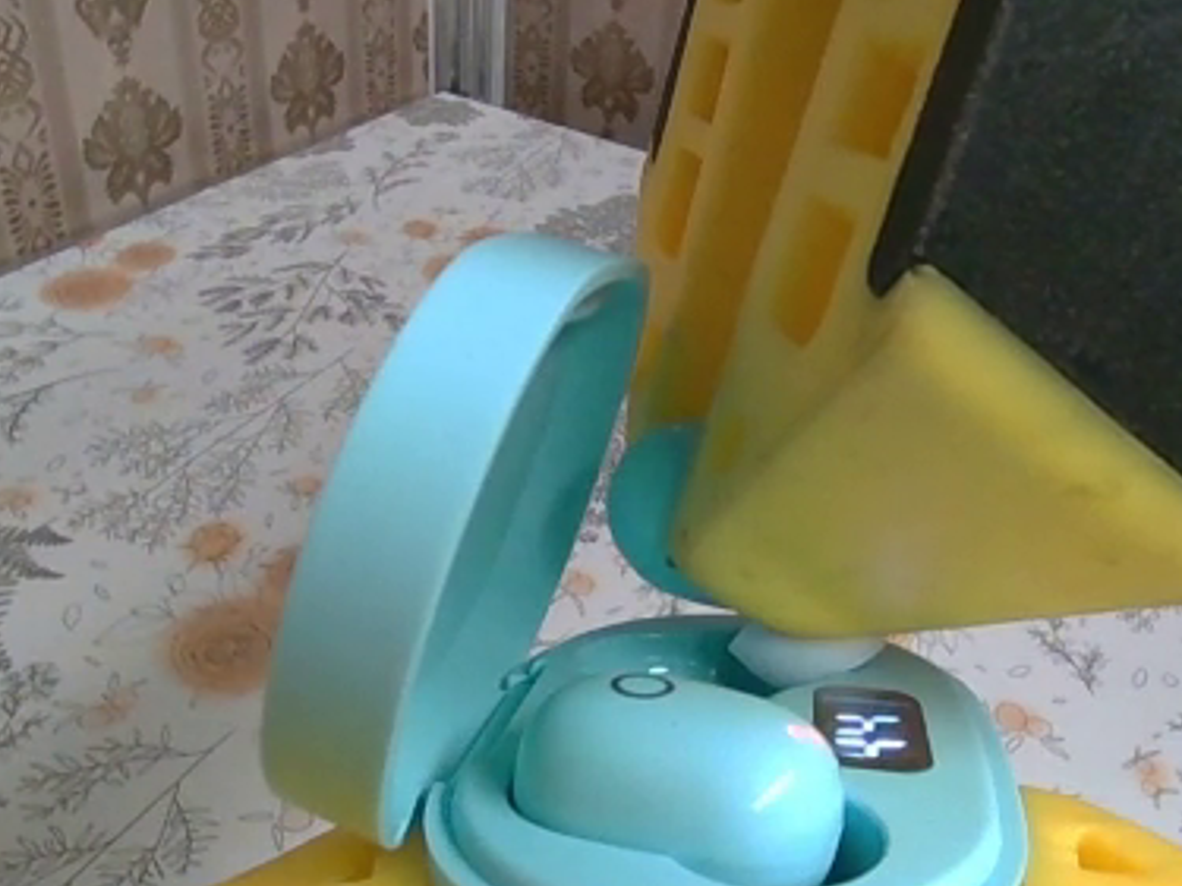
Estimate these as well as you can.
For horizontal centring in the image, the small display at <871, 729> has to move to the left.
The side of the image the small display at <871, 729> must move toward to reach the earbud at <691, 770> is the left.
